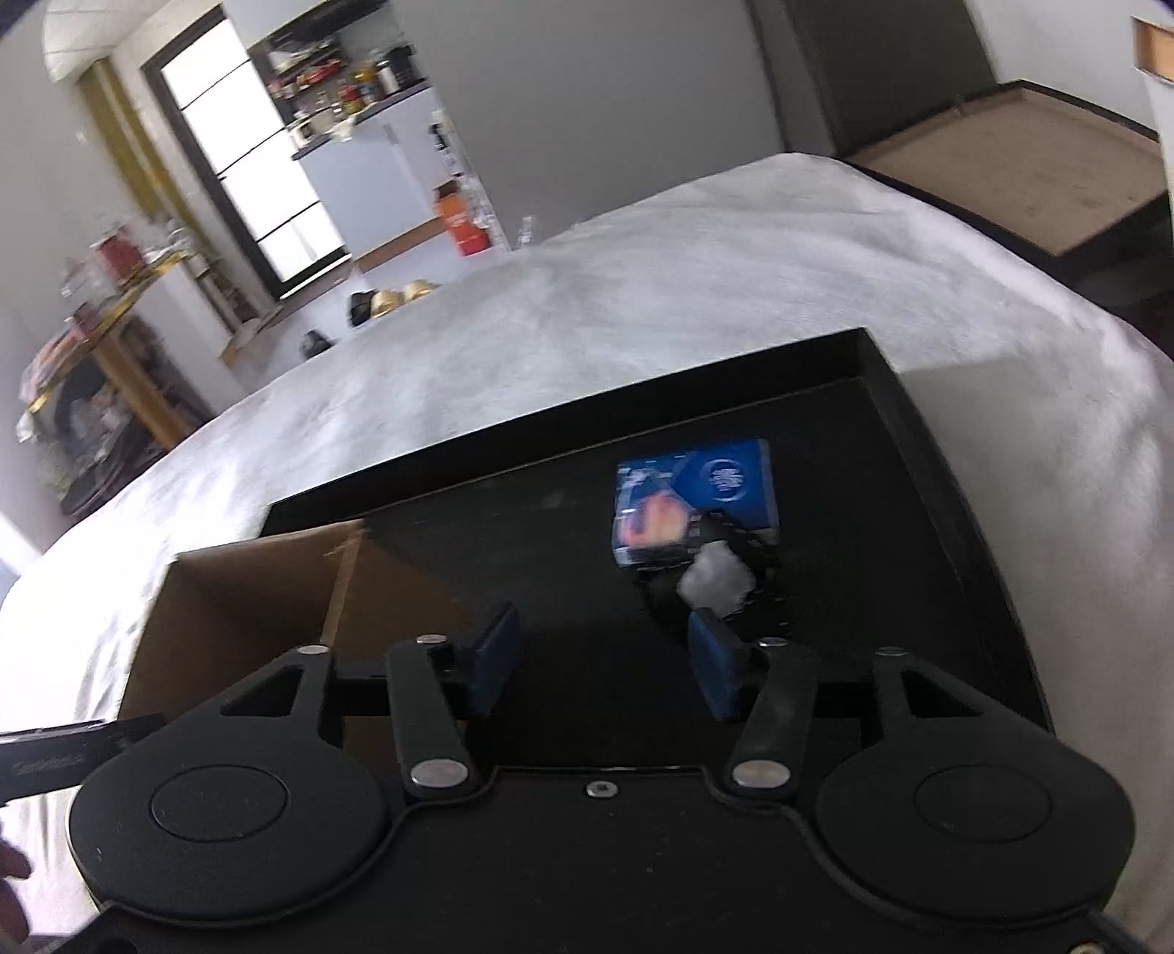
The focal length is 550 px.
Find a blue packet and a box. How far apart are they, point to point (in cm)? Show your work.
Blue packet: at (662, 494), depth ≈ 24.4 cm
Box: at (230, 607), depth ≈ 24.4 cm
Difference across the image ≈ 24.0 cm
Depth difference = 24.4 − 24.4 = 0.0 cm
Straight-line distance = √(difference across the image² + depth difference²) = √(24.0² + 0.0²) = 24.0 cm
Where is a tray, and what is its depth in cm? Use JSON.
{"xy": [503, 511], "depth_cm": 29.8}
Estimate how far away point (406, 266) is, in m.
2.185
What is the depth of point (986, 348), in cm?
26.2
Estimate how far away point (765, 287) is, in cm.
38.3
